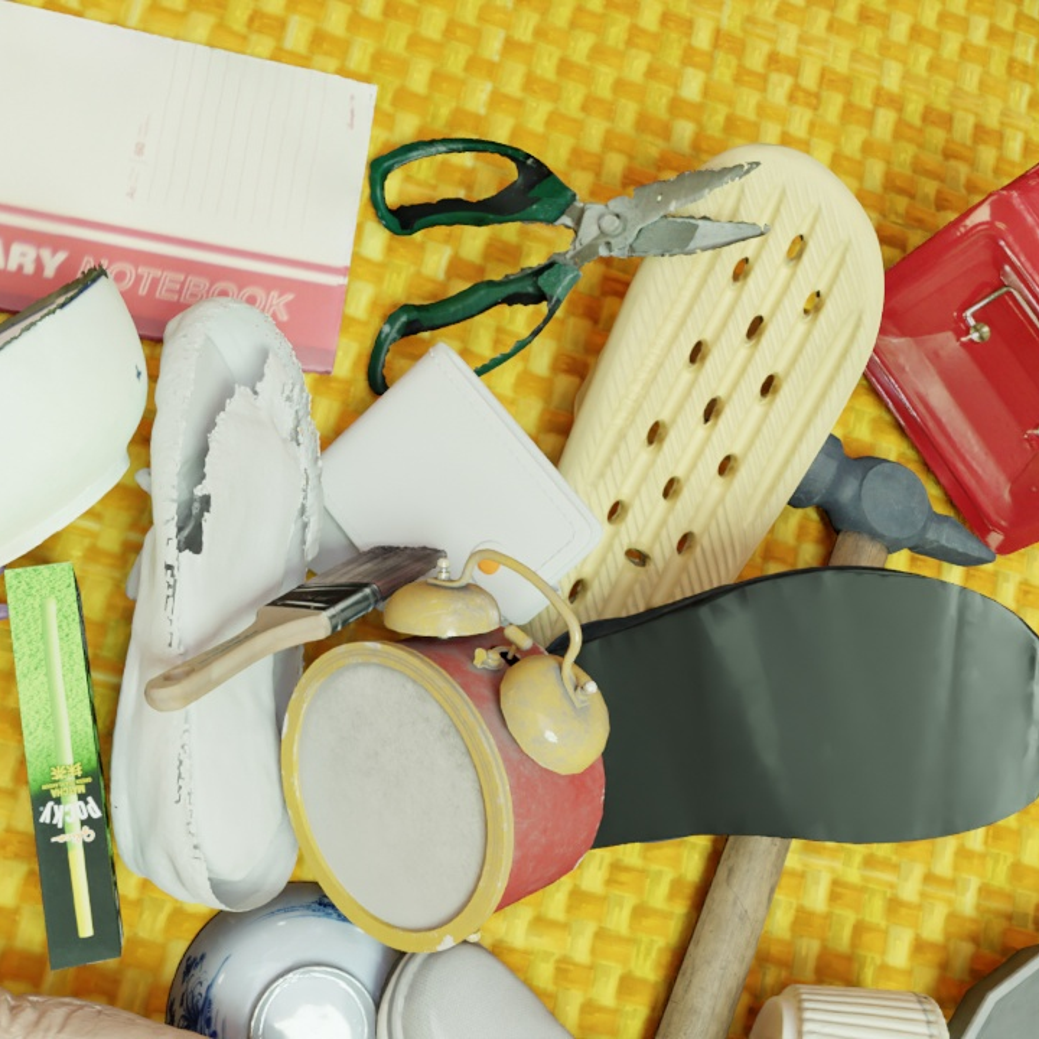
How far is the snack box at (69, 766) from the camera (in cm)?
52.8
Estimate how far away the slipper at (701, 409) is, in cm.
61.9
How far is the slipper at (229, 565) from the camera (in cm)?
54.7
